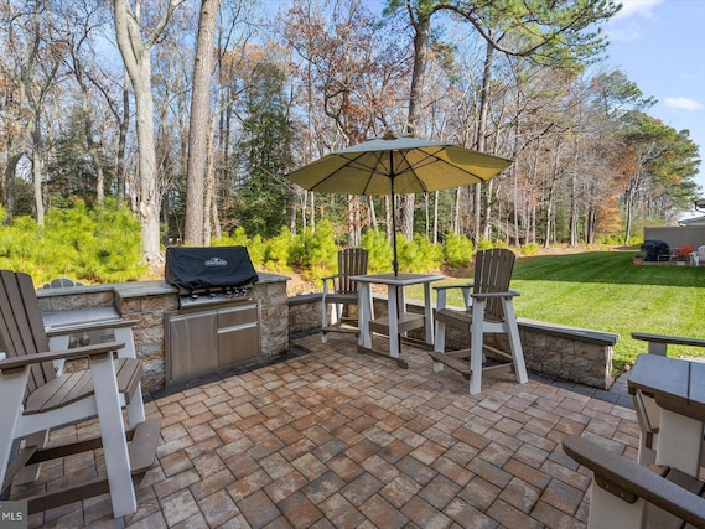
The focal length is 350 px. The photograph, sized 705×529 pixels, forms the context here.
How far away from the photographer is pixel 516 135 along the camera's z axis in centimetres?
1390

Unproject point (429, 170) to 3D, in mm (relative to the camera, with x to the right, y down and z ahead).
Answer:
(822, -1020, 3801)

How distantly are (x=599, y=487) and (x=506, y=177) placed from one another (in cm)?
1925

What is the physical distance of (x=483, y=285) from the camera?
3284 millimetres

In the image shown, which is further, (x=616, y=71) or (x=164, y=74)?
(x=616, y=71)

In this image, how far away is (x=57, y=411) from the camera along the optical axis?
1.51m

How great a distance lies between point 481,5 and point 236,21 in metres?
9.02

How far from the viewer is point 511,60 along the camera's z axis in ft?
38.9

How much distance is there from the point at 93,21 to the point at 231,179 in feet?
20.6

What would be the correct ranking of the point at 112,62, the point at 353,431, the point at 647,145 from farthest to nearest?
the point at 647,145 > the point at 112,62 > the point at 353,431

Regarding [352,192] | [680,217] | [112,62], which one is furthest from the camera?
[680,217]

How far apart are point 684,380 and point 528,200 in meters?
17.2

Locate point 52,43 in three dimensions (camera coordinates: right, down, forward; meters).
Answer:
(-9.50, -6.97, 10.58)

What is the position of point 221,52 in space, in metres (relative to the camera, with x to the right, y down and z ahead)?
(-4.72, -7.58, 12.23)

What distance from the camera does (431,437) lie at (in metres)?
2.21

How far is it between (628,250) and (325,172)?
20.3 m

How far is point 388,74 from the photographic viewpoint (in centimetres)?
952

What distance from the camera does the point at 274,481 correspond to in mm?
1815

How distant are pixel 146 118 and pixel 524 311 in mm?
7160

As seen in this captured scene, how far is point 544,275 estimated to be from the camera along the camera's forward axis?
8.90 m

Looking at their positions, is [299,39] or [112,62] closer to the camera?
[299,39]

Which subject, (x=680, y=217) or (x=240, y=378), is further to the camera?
(x=680, y=217)

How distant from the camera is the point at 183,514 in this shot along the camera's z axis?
5.20ft
